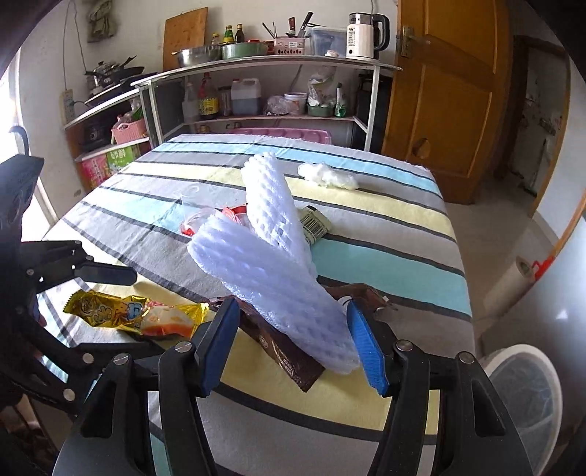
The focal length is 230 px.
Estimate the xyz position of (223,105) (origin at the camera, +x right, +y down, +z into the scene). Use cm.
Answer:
(-38.2, -79.1, 104.4)

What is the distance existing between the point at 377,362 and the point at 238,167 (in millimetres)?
315

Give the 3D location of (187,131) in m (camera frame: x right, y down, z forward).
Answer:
(-0.641, -0.710, 1.154)

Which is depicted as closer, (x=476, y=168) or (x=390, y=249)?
(x=390, y=249)

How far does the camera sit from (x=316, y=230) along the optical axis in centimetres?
20.1

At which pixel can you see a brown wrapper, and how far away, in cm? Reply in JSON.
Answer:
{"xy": [289, 352], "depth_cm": 11.4}

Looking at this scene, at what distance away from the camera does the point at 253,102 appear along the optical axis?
101.9 cm

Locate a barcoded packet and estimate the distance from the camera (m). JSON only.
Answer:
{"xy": [314, 223], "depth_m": 0.203}

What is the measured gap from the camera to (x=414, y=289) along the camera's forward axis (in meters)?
0.165

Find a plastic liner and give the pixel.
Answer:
(527, 388)

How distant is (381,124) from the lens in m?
0.964

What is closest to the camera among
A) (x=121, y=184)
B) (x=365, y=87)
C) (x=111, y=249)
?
(x=111, y=249)

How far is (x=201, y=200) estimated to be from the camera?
0.255 meters

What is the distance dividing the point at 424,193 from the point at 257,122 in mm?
1126

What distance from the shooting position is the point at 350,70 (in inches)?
38.03

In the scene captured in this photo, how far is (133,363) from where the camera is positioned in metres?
0.061

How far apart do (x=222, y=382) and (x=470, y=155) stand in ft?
5.011

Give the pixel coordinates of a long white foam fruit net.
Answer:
[271,256]

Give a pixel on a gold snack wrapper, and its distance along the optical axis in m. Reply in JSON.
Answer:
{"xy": [136, 311], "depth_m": 0.131}

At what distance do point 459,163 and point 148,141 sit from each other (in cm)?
173.9

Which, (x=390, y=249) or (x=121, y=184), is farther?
(x=121, y=184)

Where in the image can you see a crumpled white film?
[327, 175]

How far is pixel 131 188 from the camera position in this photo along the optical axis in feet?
0.952
